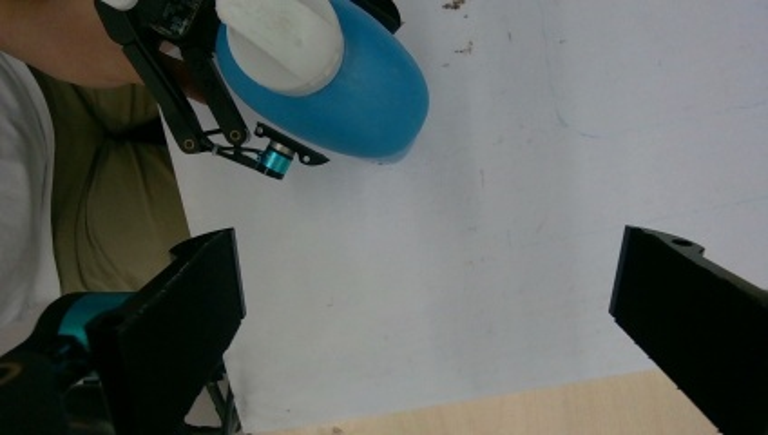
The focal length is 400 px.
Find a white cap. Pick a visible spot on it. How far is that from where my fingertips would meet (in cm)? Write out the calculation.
Where the fingertips would meet: at (414, 239), depth ≈ 11.2 cm
White cap: at (283, 31), depth ≈ 10.8 cm
Forward = object depth - fingertip depth = 10.8 - 11.2 = -0.4 cm
Right of the fingertips ≈ -3.6 cm
Down from the fingertips ≈ -5.7 cm
Total distance = √(forward² + right² + down²) = √((-0.4)² + (-3.6)² + (-5.7)²) = 6.8 cm
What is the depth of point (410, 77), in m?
0.149
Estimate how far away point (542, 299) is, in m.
0.315
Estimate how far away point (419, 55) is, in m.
0.296
